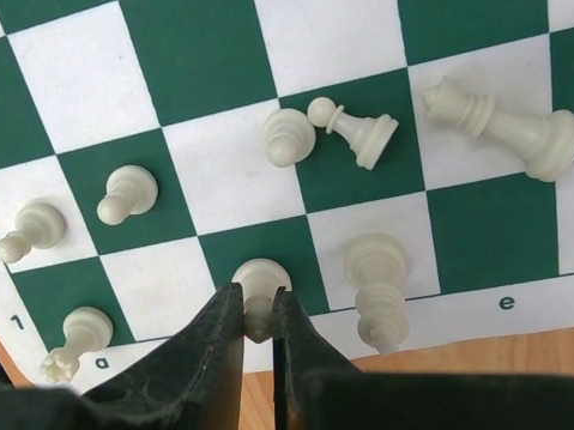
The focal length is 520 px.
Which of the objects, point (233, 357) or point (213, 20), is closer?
point (233, 357)

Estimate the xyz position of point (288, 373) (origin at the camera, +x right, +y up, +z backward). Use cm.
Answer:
(0.0, -2.6, -8.4)

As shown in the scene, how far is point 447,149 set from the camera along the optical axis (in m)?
0.151

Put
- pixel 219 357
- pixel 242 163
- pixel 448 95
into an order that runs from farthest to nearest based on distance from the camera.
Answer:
pixel 242 163 → pixel 448 95 → pixel 219 357

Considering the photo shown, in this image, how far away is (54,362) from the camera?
0.171 m

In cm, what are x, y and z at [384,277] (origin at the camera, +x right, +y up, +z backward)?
(3.0, -1.9, -15.7)

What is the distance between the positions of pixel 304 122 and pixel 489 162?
0.181 feet

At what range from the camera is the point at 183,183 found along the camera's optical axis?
0.537 ft

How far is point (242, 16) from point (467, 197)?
3.30 inches

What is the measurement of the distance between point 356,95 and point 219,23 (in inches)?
1.69

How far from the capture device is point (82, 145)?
16.2cm

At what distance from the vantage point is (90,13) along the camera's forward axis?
0.146 meters

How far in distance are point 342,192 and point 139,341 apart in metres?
0.095

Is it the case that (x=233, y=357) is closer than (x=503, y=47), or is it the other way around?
(x=233, y=357)

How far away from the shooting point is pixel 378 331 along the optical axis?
0.467ft

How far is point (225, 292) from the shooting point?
136mm

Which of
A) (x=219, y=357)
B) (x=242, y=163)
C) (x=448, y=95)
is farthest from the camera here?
(x=242, y=163)

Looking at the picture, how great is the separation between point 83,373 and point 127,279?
0.050 meters

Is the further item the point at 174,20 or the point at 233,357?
the point at 174,20

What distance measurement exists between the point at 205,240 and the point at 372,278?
5.6 cm

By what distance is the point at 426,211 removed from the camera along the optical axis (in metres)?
0.159

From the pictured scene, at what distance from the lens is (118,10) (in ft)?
0.477

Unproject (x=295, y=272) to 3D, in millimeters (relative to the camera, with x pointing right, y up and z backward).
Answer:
(3, -19, -172)
